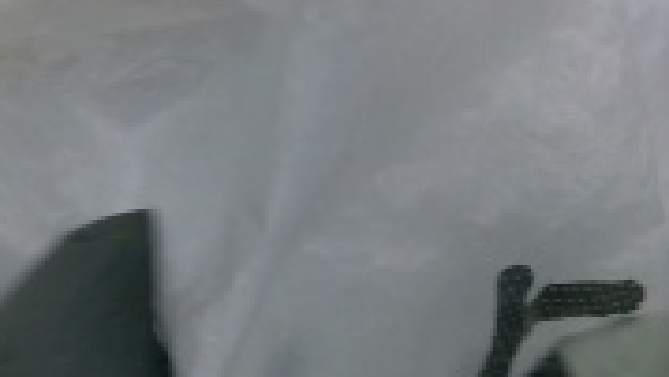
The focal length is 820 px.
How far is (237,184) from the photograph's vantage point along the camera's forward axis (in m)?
0.16

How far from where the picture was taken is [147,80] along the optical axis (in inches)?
6.86

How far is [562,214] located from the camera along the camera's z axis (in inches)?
6.51

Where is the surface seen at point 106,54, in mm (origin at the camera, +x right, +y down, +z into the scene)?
(-48, -29, 175)

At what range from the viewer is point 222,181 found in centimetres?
16.4

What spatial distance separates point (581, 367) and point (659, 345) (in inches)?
0.52

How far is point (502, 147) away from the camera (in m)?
0.17

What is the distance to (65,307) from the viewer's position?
0.245 feet

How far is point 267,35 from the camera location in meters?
0.18

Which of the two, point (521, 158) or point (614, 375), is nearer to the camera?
point (614, 375)

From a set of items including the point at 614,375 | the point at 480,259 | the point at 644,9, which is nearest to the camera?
the point at 614,375

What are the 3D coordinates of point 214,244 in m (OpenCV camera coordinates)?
(-0.023, 0.011, 0.158)

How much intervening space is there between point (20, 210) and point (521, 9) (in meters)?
0.12

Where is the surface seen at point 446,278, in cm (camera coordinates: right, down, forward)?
(2.2, 1.7, 15.6)

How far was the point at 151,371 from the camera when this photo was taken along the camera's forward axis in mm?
95

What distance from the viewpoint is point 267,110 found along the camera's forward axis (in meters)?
0.17

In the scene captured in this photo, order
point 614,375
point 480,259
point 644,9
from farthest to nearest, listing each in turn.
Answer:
1. point 644,9
2. point 480,259
3. point 614,375

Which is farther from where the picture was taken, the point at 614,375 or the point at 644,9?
the point at 644,9

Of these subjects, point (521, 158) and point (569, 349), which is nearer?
point (569, 349)

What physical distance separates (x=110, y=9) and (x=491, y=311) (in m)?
0.10

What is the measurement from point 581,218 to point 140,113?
0.09 meters

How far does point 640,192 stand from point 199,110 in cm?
9.4

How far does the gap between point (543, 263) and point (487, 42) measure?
5.3 centimetres
